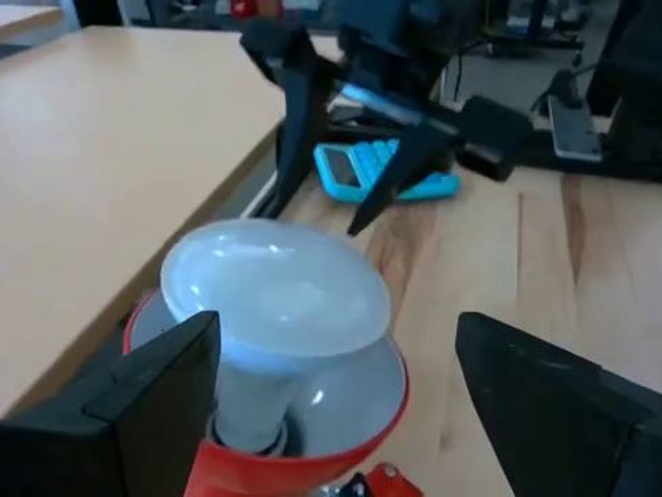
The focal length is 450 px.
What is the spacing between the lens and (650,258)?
0.43m

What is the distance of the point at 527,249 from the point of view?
0.44m

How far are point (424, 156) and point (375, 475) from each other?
7.01 inches

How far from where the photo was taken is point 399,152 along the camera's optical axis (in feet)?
0.87

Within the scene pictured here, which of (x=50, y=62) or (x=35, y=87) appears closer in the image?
(x=35, y=87)

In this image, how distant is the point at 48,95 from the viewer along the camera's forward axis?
757 millimetres

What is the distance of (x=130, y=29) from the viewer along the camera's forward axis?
1112 mm

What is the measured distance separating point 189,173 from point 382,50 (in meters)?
0.34

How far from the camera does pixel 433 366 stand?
33.4 cm

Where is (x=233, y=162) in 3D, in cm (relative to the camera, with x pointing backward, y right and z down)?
(-56.1, -12.4, -10.9)

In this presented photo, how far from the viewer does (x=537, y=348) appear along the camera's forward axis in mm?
85

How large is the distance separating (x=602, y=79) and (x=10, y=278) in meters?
0.65

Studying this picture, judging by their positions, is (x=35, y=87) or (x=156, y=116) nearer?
(x=156, y=116)

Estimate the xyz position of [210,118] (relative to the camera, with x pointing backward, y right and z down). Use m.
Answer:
(-0.671, -0.185, -0.199)

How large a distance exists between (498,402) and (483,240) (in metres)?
0.38

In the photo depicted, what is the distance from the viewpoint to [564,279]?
1.344 ft

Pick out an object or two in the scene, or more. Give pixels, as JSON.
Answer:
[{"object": "lightbulb", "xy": [275, 300]}]

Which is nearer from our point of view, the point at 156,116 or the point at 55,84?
the point at 156,116
